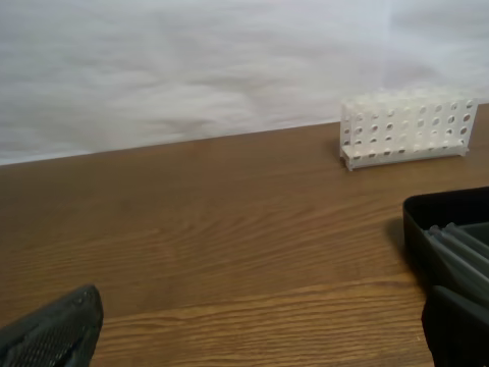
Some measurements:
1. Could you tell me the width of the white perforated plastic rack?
9.8 cm
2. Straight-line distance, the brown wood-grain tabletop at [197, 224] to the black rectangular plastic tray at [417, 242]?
24.4 cm
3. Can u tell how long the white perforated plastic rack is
18.5 cm
